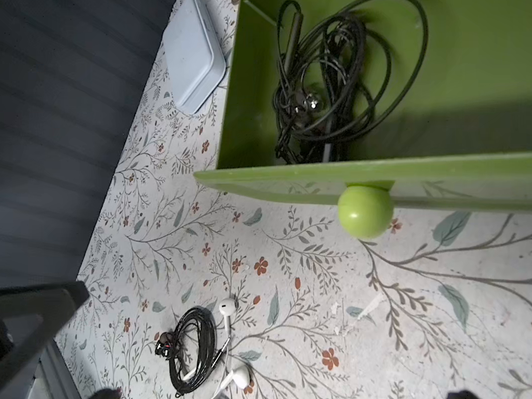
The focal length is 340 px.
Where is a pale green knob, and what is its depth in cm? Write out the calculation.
Location: (366, 209)
Opposite edges: (338, 212), (393, 212)
Span in pixels = 393 - 338 = 55 px
Physical span ≈ 2.2 cm
Depth = focal length · physical span / span in pixels = 340 · 2.2 / 55 = 13.6 cm
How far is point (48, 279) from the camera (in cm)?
63.3
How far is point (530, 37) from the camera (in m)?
0.13
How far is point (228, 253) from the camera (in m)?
0.36
